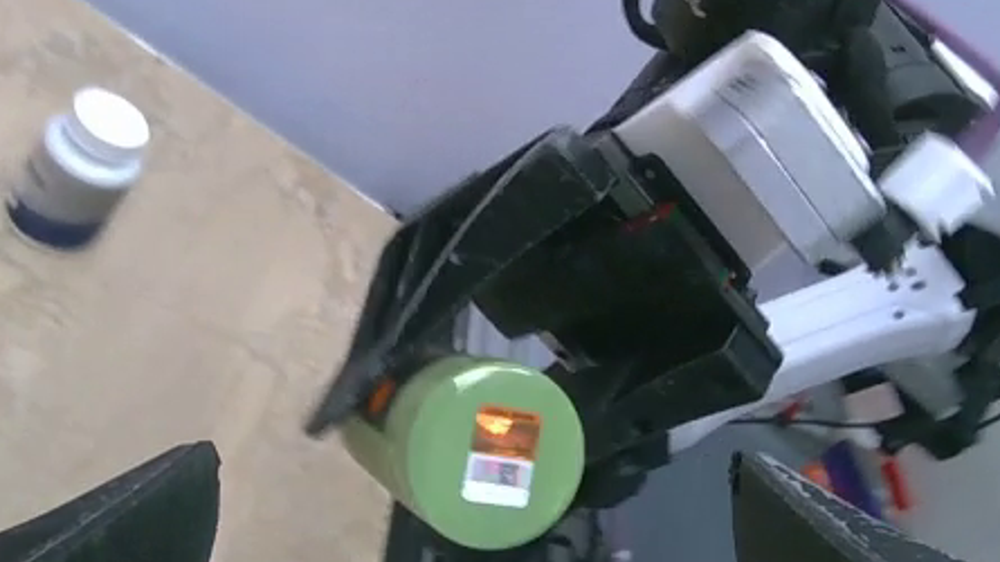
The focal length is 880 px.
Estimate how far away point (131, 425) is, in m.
0.46
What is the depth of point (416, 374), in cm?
24.9
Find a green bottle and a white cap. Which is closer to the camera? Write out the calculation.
Green bottle: at (470, 441), depth ≈ 22.4 cm
White cap: at (106, 122), depth ≈ 44.9 cm
Compare the depths: 22.4 < 44.9
Closer: green bottle
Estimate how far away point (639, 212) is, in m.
0.26
